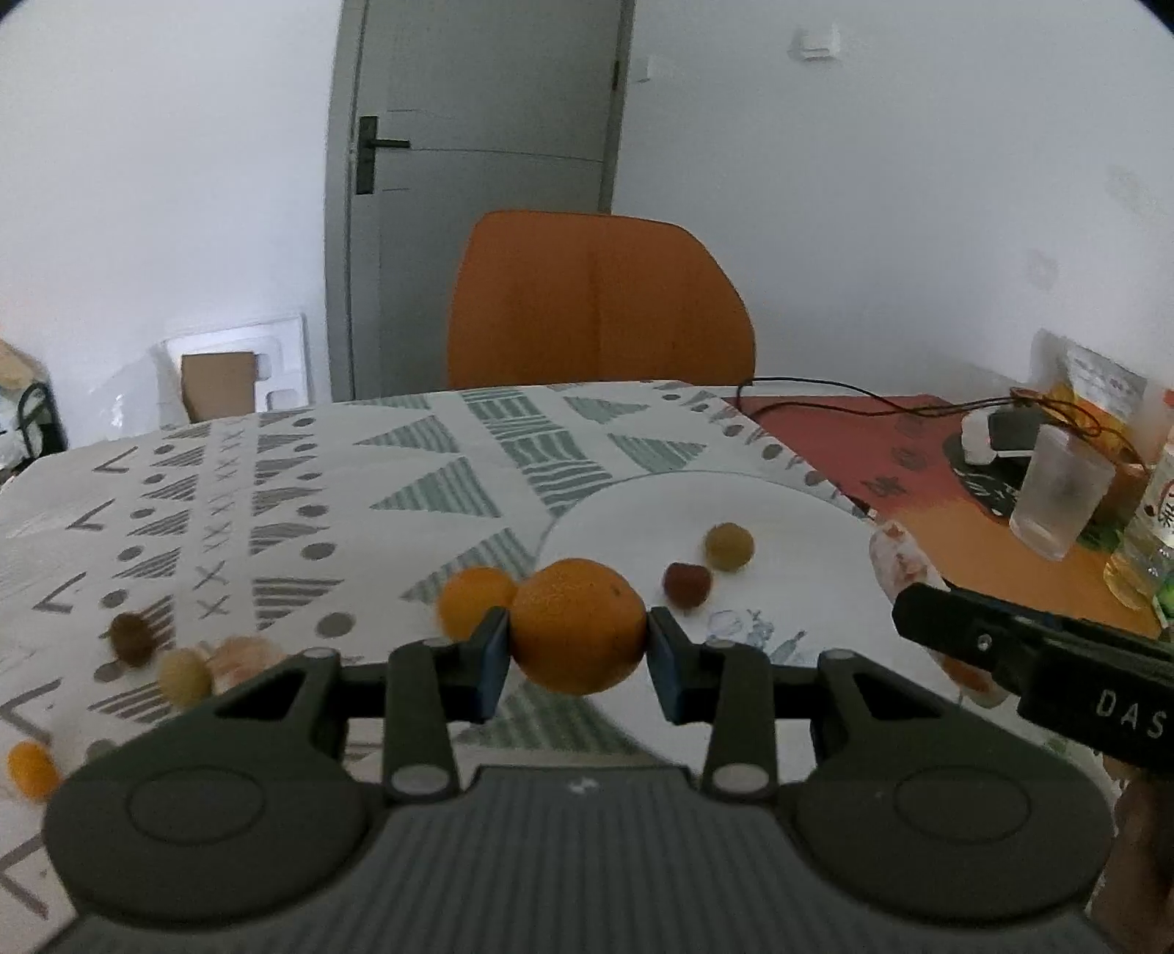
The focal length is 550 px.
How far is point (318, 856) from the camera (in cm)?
4.2
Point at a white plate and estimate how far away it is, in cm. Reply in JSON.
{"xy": [808, 594], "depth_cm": 28.2}
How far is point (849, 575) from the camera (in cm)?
27.8
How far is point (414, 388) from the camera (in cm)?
168.6
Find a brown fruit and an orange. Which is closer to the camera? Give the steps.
Brown fruit: at (687, 584), depth ≈ 26.2 cm
Orange: at (577, 617), depth ≈ 13.0 cm
Compare the depths: 13.0 < 26.2
Answer: orange
